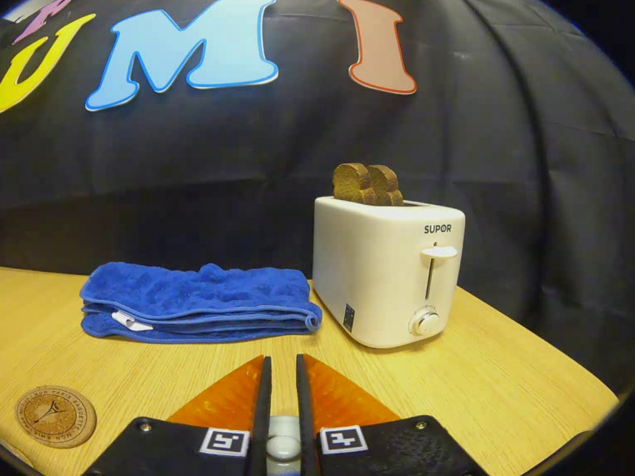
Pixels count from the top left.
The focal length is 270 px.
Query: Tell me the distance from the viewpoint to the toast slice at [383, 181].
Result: ~30.6 cm
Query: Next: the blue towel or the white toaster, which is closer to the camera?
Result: The white toaster
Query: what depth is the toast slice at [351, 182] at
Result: ~32.0 cm
